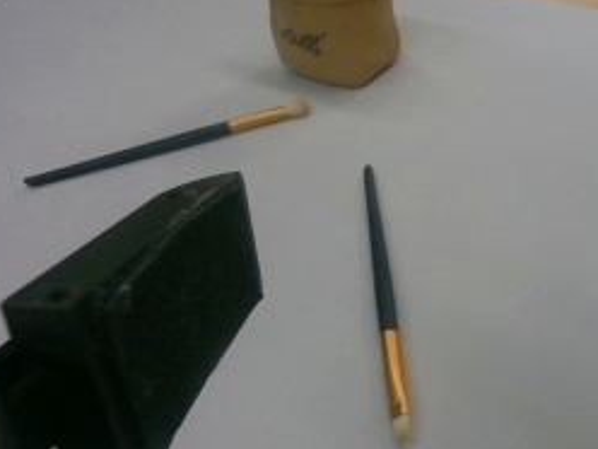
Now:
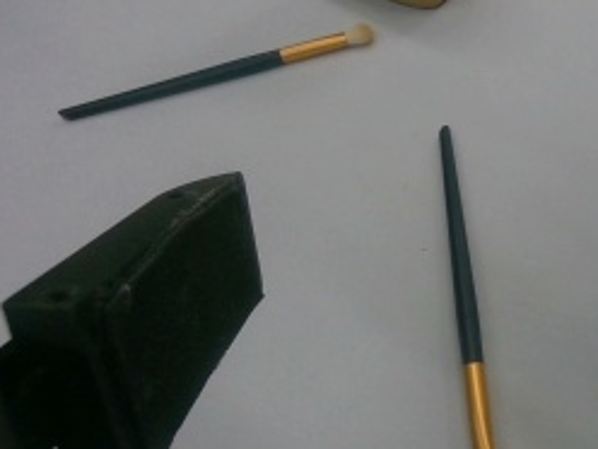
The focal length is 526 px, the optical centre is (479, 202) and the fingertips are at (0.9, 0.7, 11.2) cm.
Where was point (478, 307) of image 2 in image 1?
[395, 291]
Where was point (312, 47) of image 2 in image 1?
[256, 118]
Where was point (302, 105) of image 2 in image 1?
[247, 161]
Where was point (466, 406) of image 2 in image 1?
[383, 364]
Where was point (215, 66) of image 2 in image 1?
[172, 136]
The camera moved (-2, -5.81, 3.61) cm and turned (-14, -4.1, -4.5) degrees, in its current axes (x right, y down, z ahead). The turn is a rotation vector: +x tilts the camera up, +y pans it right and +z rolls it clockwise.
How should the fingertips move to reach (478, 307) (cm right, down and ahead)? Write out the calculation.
In image 1: (395, 291)
Lens distortion: small
Without the rotation = (395, 291) rotated by (14, 4.1, 4.5) degrees = (432, 156)
Shift in y = 156 - 307 = -151 px
Pixels from centre = 156 - 202 = -46 px
Depth = (focal length * move down - pixels from centre * move ahead) / shift = (526 * (-5.81) - (-46) * 3.61) / (-151) = (-3056.06 - (-166.06)) / (-151) = -2890 / (-151) = 19.1 cm
Right of the camera = (x - centre x) * depth / focal length = (478 - 479) * 19.1 / 526 = 0.0 cm
Down from the camera = (y - centre y) * depth / focal length = (307 - 202) * 19.1 / 526 = 3.8 cm
Offset = (right, down, depth) - fingertips = (0.0, 3.8, 19.1) - (0.9, 0.7, 11.2) = (-0.9, 3.1, 7.9) cm
Would the fingertips close on that exact spot? no
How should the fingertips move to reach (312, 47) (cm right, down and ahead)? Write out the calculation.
In image 1: (256, 118)
Lens distortion: small
Without the rotation = (256, 118) rotated by (14, 4.1, 4.5) degrees = (297, -35)
Shift in y = -35 - 47 = -82 px
Pixels from centre = -35 - 202 = -237 px
Depth = (focal length * move down - pixels from centre * move ahead) / shift = (526 * (-5.81) - (-237) * 3.61) / (-82) = (-3056.06 - (-855.57)) / (-82) = -2200.49 / (-82) = 26.8 cm
Right of the camera = (x - centre x) * depth / focal length = (312 - 479) * 26.8 / 526 = -8.5 cm
Down from the camera = (y - centre y) * depth / focal length = (47 - 202) * 26.8 / 526 = -7.9 cm
Offset = (right, down, depth) - fingertips = (-8.5, -7.9, 26.8) - (0.9, 0.7, 11.2) = (-9.4, -8.6, 15.6) cm
Would the fingertips close on that exact spot? no
